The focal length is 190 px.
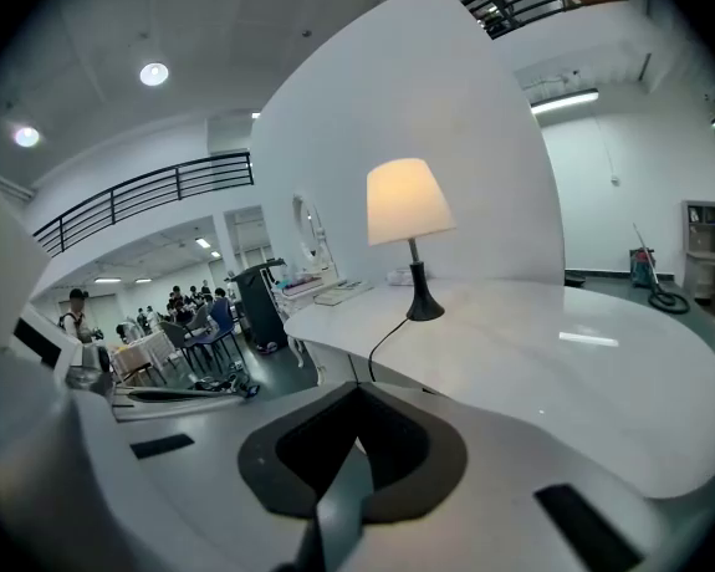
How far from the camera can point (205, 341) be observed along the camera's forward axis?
185.2cm

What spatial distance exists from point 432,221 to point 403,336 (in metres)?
0.242

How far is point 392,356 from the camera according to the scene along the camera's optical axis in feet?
1.082

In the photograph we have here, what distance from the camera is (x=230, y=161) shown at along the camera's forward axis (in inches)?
125.73

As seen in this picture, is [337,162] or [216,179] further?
[216,179]

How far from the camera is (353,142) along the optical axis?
898 millimetres

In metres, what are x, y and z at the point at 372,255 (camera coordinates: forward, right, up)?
(1.100, 0.088, 0.180)

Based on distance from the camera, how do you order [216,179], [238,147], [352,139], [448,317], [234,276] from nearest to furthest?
1. [448,317]
2. [352,139]
3. [234,276]
4. [216,179]
5. [238,147]

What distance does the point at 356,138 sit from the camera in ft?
2.861

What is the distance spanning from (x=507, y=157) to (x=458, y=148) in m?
0.175

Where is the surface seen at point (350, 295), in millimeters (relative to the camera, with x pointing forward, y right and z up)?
(832, -33, -41)

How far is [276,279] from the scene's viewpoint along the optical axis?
2.209m

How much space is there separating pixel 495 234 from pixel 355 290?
602mm

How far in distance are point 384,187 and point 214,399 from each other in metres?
0.419

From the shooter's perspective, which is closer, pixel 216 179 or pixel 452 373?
pixel 452 373

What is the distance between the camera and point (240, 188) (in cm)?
329.3

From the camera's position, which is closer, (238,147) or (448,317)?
(448,317)

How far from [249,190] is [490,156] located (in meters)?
4.262

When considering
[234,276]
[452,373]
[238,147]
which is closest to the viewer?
[452,373]

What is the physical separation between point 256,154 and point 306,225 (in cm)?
223.4

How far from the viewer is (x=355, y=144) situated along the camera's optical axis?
2.945ft

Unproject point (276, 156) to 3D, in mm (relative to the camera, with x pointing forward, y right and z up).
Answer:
(1871, -941, 1533)

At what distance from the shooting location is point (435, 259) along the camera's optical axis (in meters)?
0.763
